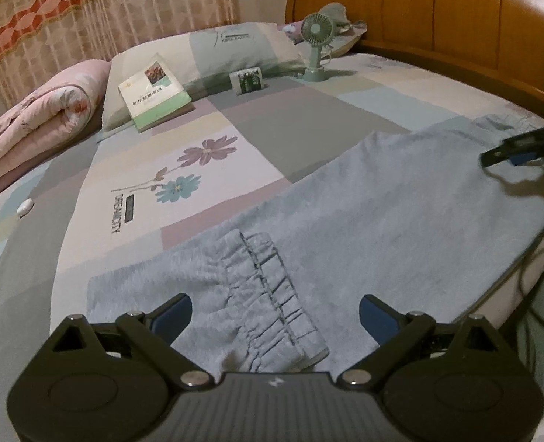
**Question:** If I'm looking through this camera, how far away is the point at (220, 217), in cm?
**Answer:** Approximately 32.1 cm

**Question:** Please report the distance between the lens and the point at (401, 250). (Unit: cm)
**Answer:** Approximately 23.0 cm

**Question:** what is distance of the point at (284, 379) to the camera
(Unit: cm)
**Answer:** Approximately 5.9 cm

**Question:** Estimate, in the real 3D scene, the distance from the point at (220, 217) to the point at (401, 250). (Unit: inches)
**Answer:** Approximately 8.0 in

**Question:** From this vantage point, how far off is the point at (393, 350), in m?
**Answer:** Approximately 0.069 m

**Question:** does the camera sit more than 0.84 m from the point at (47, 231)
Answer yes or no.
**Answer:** No

